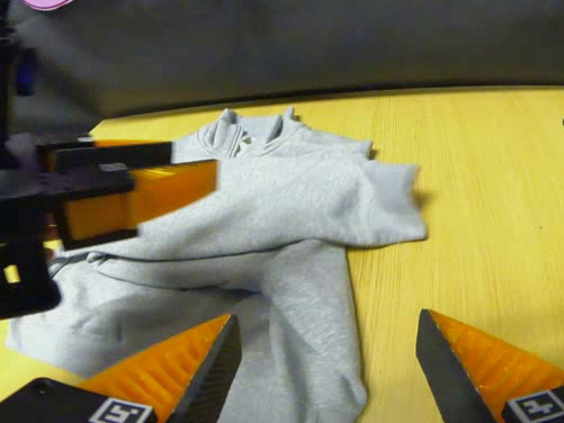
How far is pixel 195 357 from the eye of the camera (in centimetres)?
11.8

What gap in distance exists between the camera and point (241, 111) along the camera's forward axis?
0.61 metres

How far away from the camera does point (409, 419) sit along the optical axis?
0.21m

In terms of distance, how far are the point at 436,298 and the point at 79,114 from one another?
2.772 feet

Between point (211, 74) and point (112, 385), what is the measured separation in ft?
1.98

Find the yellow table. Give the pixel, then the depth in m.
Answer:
(561,242), 0.260 m

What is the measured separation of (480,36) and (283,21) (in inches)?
11.88

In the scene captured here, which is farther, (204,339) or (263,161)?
(263,161)

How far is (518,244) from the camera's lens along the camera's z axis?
277 millimetres

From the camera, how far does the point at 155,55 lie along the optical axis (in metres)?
0.58

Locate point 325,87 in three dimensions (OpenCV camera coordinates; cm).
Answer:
(6.9, -22.9, 55.3)

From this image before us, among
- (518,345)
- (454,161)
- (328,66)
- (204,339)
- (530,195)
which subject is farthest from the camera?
(328,66)

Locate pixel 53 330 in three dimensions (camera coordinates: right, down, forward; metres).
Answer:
(-0.275, 0.167, 0.346)

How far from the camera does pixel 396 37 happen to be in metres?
0.45

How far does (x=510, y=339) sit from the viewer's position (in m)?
0.22

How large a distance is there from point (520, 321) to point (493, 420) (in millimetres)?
212

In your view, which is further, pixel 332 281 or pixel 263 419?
pixel 332 281

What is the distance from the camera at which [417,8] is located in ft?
1.34
